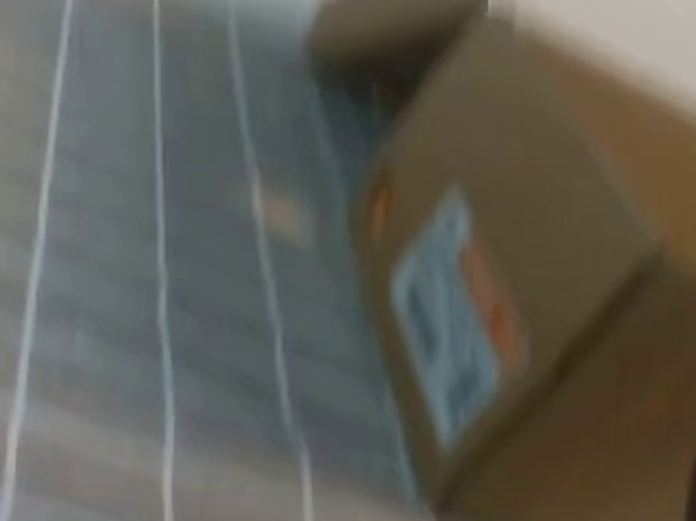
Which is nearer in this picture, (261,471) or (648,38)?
(261,471)

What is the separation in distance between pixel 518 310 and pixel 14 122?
209 mm

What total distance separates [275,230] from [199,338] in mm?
110

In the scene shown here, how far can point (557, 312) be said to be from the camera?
43.4 cm

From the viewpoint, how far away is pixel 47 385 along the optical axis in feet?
1.306

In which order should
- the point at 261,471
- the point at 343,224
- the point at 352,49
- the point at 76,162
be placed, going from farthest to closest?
1. the point at 352,49
2. the point at 343,224
3. the point at 76,162
4. the point at 261,471

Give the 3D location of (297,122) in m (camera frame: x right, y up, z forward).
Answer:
(-0.026, 0.070, 0.675)

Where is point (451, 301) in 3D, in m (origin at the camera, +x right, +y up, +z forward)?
(0.038, -0.015, 0.494)

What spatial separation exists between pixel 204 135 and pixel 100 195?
0.106 m

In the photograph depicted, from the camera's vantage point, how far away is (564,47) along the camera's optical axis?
1.937 feet

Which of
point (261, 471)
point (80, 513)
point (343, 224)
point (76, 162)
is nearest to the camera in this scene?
point (80, 513)

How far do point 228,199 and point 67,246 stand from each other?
111mm

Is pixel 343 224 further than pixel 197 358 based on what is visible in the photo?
Yes

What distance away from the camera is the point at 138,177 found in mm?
535

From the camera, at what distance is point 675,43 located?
81.4 centimetres

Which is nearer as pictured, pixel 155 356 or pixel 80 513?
pixel 80 513

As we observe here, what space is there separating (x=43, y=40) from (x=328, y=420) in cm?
23.4

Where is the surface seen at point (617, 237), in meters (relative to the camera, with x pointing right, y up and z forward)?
(0.084, 0.007, 0.425)

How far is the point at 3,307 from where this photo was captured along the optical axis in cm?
41.6

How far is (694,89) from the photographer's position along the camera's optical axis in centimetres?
83.4

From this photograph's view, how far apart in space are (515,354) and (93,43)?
279 mm

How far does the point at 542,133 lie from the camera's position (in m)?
0.490

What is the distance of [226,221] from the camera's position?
0.547m
